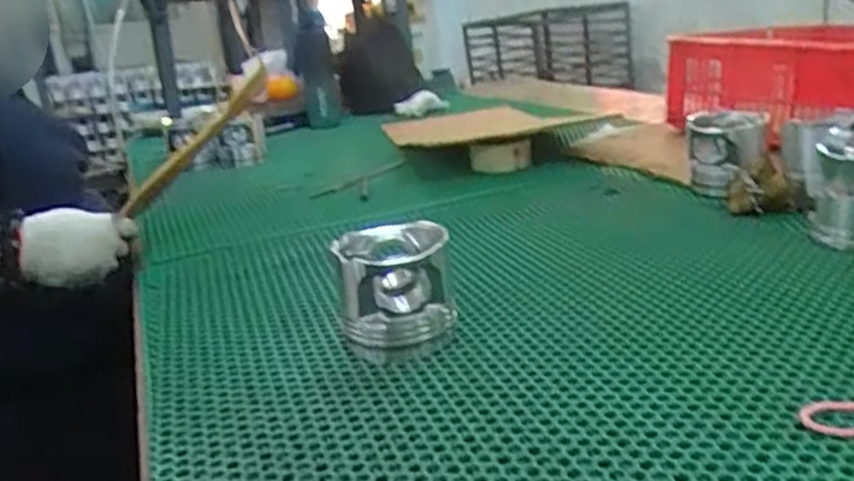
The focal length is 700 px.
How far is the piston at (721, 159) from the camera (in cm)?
88.1
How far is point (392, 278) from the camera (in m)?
0.53
